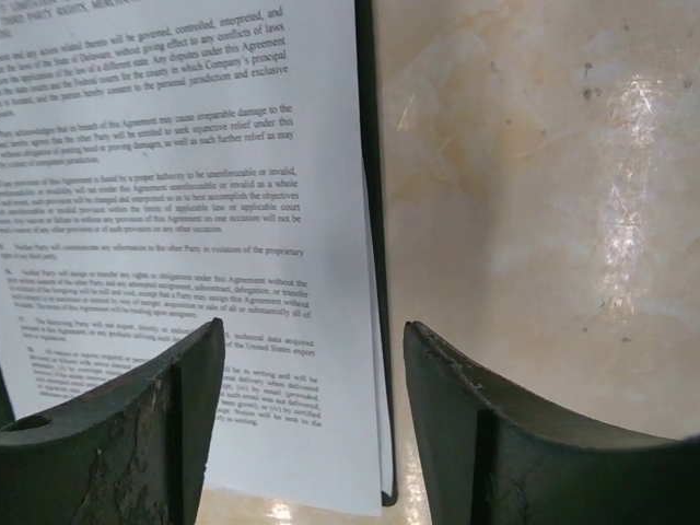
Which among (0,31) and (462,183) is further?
(0,31)

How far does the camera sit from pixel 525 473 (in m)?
0.062

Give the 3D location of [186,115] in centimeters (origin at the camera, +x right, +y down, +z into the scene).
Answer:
(-6.2, -5.5, 17.5)

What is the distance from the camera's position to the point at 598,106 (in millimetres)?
142

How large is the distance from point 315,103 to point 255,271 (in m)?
0.070

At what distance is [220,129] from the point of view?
173 millimetres

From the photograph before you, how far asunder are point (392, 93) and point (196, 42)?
73mm

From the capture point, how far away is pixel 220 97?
0.556 ft

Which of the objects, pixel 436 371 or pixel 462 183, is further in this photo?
pixel 462 183

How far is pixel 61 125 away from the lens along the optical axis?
0.191 m

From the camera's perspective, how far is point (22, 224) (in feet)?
0.698

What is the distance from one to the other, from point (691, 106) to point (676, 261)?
1.80 inches

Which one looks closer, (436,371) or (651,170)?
(436,371)

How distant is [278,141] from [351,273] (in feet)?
0.181

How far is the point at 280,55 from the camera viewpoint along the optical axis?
159mm

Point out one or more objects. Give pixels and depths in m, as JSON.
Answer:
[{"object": "files", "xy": [167, 219], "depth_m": 0.192}]

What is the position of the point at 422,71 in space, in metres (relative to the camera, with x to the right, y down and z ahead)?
(0.023, -0.060, 0.151)

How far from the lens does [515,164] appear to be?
0.153 meters
